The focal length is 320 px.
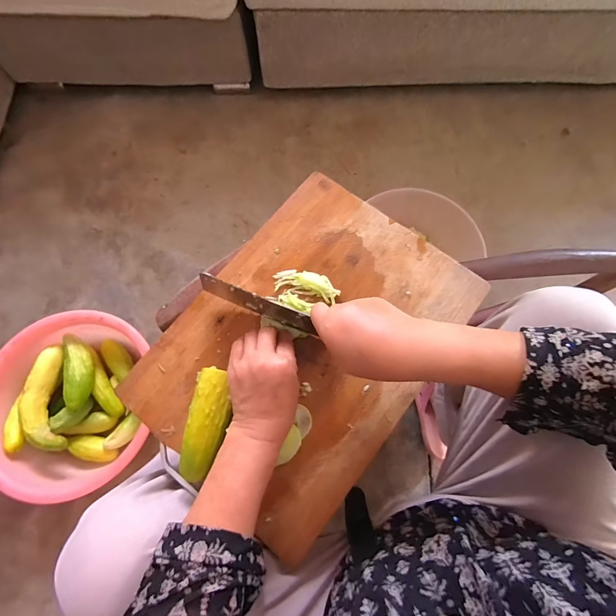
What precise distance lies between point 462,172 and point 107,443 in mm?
1128

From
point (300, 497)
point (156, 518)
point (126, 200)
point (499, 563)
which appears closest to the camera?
point (499, 563)

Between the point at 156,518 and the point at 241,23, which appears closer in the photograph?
the point at 156,518

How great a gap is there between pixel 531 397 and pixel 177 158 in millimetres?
1040

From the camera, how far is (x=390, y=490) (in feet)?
2.302

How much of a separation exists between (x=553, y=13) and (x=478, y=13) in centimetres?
18.5

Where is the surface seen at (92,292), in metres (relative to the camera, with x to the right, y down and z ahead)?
(-0.565, -0.042, 0.846)

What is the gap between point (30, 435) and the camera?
63.1 centimetres

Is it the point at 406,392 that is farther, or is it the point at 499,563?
the point at 406,392

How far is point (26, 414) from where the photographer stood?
65.2 centimetres

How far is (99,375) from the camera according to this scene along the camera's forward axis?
2.393 feet

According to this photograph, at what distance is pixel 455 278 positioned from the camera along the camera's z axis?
412 mm

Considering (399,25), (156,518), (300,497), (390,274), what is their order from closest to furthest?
(156,518) < (300,497) < (390,274) < (399,25)

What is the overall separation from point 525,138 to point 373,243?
87.0 centimetres

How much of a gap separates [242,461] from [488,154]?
108.7 cm

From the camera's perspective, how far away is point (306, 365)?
1.294 feet

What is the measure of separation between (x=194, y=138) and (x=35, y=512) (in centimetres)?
101.5

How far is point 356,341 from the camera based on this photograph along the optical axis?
0.281m

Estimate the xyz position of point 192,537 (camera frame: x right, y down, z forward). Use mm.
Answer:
(-95, 190, 266)

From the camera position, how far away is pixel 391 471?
704 millimetres

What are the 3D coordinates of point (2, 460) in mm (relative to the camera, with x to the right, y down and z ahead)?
(-607, 304, 641)

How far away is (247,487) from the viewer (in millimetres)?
291

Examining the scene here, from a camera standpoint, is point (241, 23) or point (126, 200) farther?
point (126, 200)
